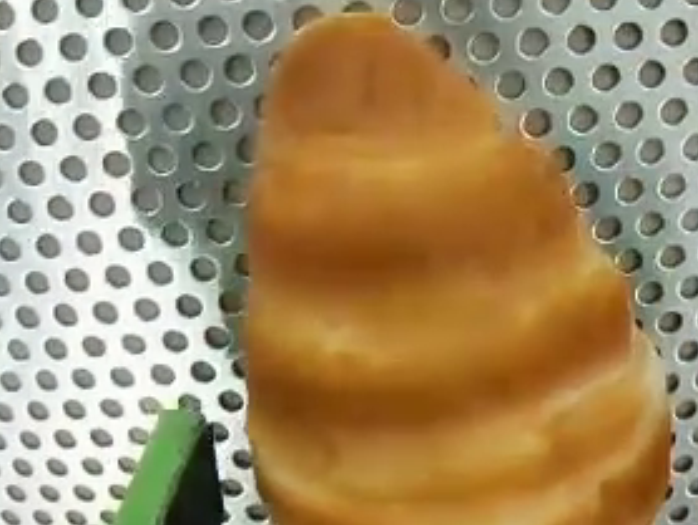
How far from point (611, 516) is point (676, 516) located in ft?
0.219

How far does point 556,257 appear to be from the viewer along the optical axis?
0.127 metres

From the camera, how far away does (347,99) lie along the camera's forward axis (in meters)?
0.124

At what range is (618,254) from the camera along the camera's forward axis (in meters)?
0.160

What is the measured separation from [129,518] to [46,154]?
0.069m

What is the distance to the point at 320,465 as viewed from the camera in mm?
130

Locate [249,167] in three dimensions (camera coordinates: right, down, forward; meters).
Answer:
(-0.017, -0.016, 0.155)

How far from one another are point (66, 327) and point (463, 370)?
3.28 inches

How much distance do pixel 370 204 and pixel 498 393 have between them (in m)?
0.031

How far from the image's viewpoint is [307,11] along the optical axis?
5.68 inches

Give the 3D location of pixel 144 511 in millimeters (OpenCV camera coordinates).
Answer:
(-28, 33, 116)

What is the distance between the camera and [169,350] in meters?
0.170

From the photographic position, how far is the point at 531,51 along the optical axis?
0.480 feet

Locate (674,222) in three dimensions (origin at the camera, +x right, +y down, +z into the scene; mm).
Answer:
(59, -7, 157)

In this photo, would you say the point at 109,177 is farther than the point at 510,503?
Yes

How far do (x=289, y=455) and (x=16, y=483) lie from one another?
0.084 m

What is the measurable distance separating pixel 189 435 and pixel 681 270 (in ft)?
0.304

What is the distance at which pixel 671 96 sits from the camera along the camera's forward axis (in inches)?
5.79

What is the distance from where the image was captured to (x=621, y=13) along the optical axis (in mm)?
141

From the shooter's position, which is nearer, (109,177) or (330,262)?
(330,262)
